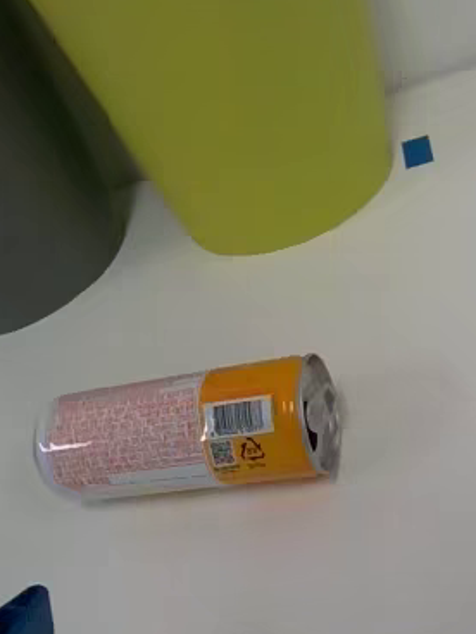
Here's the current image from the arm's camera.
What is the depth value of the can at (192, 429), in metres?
~0.282 m.
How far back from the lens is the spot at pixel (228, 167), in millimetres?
~410 mm.
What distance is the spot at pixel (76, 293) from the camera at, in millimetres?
~504 mm.
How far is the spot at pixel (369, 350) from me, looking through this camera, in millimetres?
~344 mm.
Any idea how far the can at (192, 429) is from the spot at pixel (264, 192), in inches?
~7.4 in.
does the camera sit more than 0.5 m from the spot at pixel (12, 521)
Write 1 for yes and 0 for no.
0
